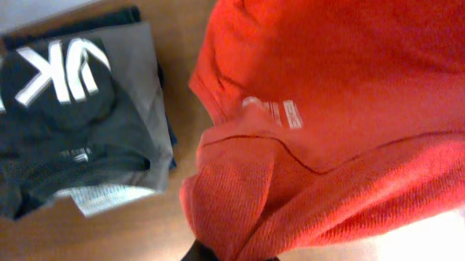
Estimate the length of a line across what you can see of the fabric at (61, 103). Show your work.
Physical span ≈ 19.8 cm
Opposite edges: (48, 43), (80, 186)
Span in pixels = √((80 − 48)² + (186 − 43)²) = 147 px
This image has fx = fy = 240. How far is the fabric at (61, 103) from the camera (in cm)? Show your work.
Distance from the camera = focal length × physical span ÷ span in pixels = 240 × 19.8 ÷ 147 = 32.3 cm
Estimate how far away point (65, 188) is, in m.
0.314
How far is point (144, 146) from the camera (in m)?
0.324
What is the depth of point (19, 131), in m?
0.310
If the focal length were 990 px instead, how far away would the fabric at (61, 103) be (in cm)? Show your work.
Distance from the camera = focal length × physical span ÷ span in pixels = 990 × 19.8 ÷ 147 = 133.3 cm
